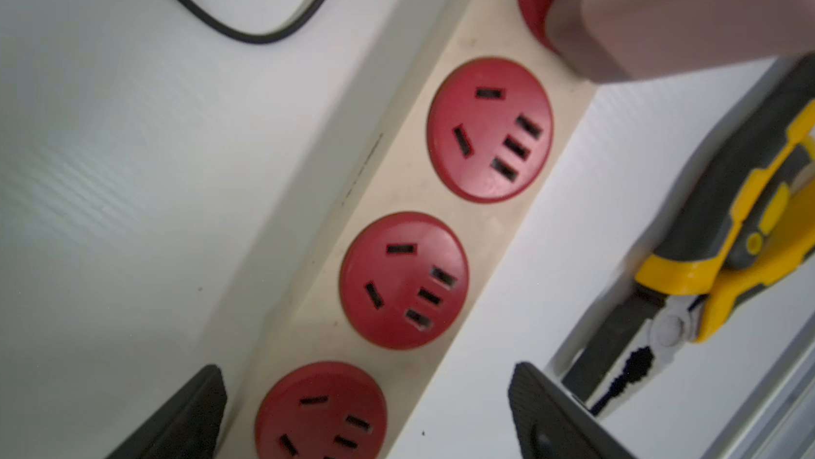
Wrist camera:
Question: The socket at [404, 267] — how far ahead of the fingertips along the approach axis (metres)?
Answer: Approximately 0.006 metres.

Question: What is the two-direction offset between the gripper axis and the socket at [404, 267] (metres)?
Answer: Move the gripper 0.009 metres to the right and 0.034 metres up.

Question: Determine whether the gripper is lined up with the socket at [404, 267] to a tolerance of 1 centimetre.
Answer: nope

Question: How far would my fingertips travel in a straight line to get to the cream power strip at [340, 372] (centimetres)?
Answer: 1.4 centimetres from the fingertips.

